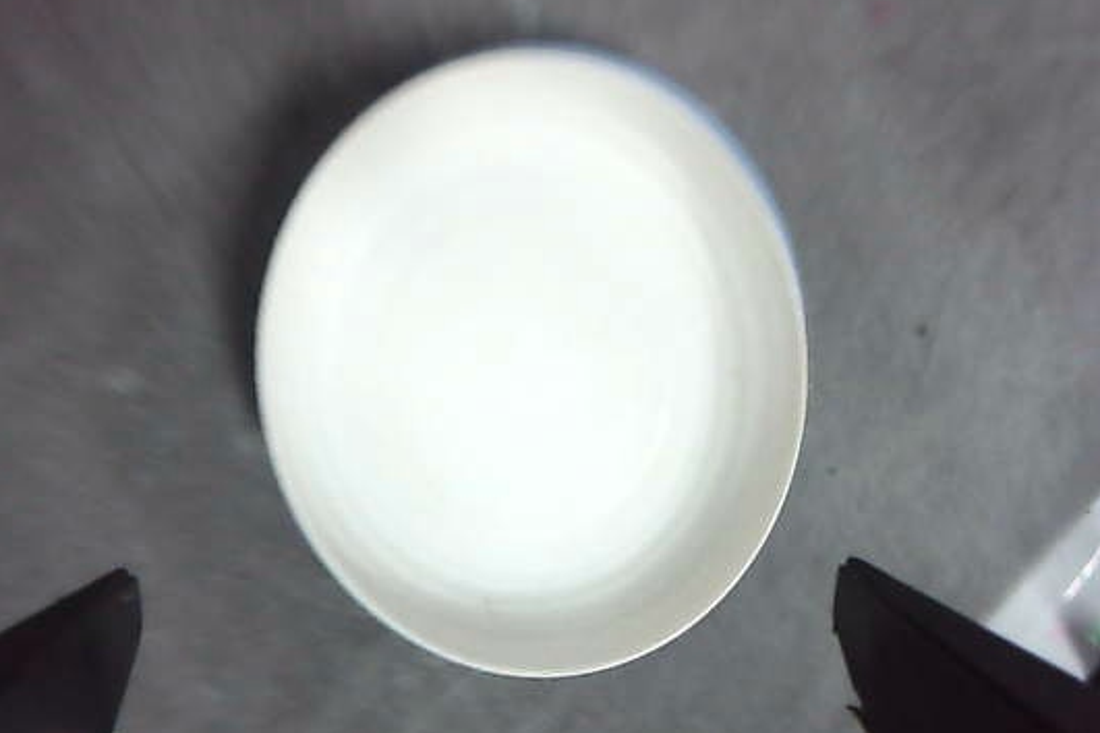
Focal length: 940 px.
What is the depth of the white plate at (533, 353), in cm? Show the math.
True size ≈ 21.1 cm
Edge pixels: (531, 48), (531, 673)
Apparent size = 673 - 48 = 625 px
Distance from the camera = focal length * true size / apparent size = 940 * 21.1 / 625 = 31.7 cm
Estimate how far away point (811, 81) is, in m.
0.39
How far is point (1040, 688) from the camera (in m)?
0.09
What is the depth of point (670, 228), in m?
0.35
